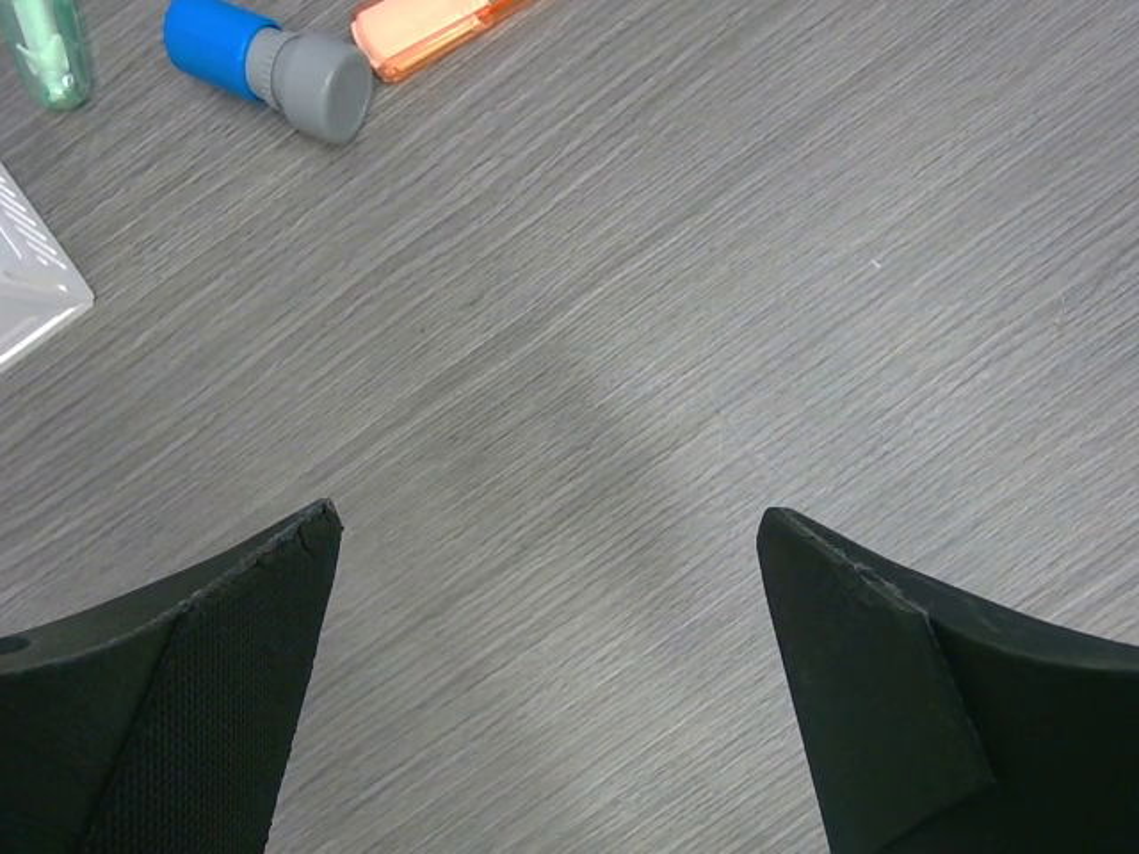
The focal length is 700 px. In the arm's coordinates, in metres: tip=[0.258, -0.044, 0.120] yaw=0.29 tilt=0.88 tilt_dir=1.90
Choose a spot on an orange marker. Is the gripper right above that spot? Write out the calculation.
Orange marker: at (401, 36)
Going straight down, the gripper lands at: (572, 481)
Gap right in the image ≈ -0.059 m
Gap up in the image ≈ 0.155 m
Image right, in the arm's axes = (cos(yaw), sin(yaw)) = (cos(0.29), sin(0.29)) = (0.958, 0.286)
Image up, in the arm's axes = (-sin(yaw), cos(yaw)) = (-0.286, 0.958)
Move = gap right · image right + gap up · image up = -0.059 · (0.958, 0.286) + 0.155 · (-0.286, 0.958) = (-0.101, 0.132) m
Goal = tip + move = (0.258, -0.044) + (-0.101, 0.132) = (0.157, 0.088) m
Distance to move = √((-0.101)² + 0.132²) = 0.166 m
Lined up (within 0.02 m)? 0.166 ≥ 0.02, so no
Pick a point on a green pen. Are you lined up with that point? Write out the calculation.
Green pen: at (45, 66)
Going straight down, the gripper lands at: (572, 481)
Gap right in the image ≈ -0.188 m
Gap up in the image ≈ 0.148 m
Image right, in the arm's axes = (cos(yaw), sin(yaw)) = (cos(0.29), sin(0.29)) = (0.958, 0.286)
Image up, in the arm's axes = (-sin(yaw), cos(yaw)) = (-0.286, 0.958)
Move = gap right · image right + gap up · image up = -0.188 · (0.958, 0.286) + 0.148 · (-0.286, 0.958) = (-0.222, 0.088) m
Goal = tip + move = (0.258, -0.044) + (-0.222, 0.088) = (0.036, 0.044) m
Distance to move = √((-0.222)² + 0.088²) = 0.239 m
Lined up (within 0.02 m)? 0.239 ≥ 0.02, so no
